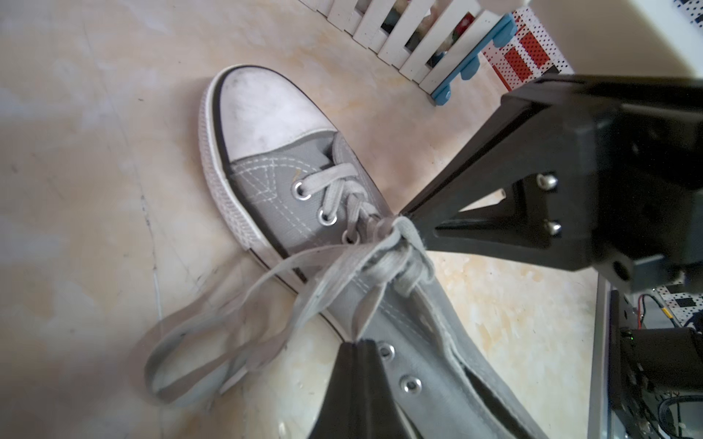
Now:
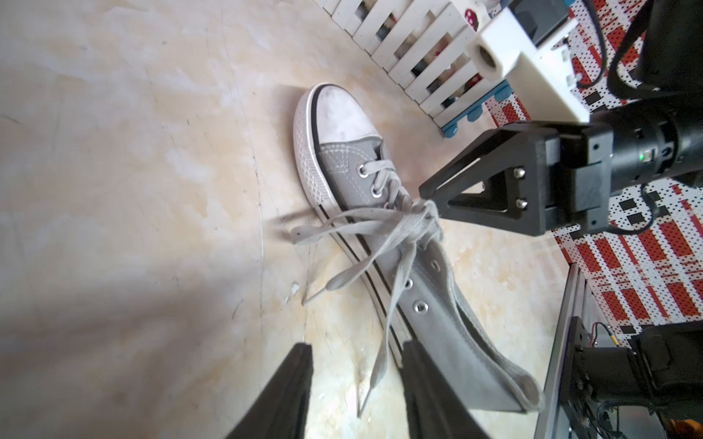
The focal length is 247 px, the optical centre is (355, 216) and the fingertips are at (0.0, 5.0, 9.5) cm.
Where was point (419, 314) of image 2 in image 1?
[410, 395]
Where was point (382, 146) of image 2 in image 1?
[334, 143]
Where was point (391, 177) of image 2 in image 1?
[349, 190]
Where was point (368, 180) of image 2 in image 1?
[312, 202]
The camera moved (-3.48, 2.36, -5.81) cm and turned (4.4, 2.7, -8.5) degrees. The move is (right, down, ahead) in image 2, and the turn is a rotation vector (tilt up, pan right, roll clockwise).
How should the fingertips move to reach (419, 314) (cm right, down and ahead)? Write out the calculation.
Same point in image 1: (410, 395)
Lens distortion: small
Without the rotation = (410, 395) rotated by (-4.4, -2.7, 8.5) degrees = (371, 430)
Shift in y = 430 - 314 = 116 px
Pixels from centre = 430 - 216 = 214 px
Depth = (focal length · move down - pixels from centre · move ahead) / shift = (247 · 2.36 - 214 · (-5.81)) / 116 = (582.92 - (-1243.34)) / 116 = 1826.26 / 116 = 15.7 cm
Right of the camera ≈ 4.1 cm
Down from the camera ≈ 5.8 cm
From the fingertips = (right, down, depth) - fingertips = (4.1, 5.8, 15.7) - (0.0, 5.0, 9.5) = (4.1, 0.8, 6.2) cm
Between the fingers? no
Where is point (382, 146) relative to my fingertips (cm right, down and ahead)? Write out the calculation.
Same point in image 1: (334, 143)
Lens distortion: small
Without the rotation = (334, 143) rotated by (-4.4, -2.7, 8.5) degrees = (332, 160)
Shift in x = 332 - 382 = -50 px
Pixels from centre = 332 - 355 = -23 px
Depth = (focal length · move right - pixels from centre · move ahead) / shift = (247 · (-3.48) - (-23) · (-5.81)) / (-50) = (-859.56 - 133.63) / (-50) = -993.19 / (-50) = 19.9 cm
Right of the camera ≈ 2.2 cm
Down from the camera ≈ -5.3 cm
From the fingertips = (right, down, depth) - fingertips = (2.2, -5.3, 19.9) - (0.0, 5.0, 9.5) = (2.2, -10.3, 10.4) cm
Between the fingers? no
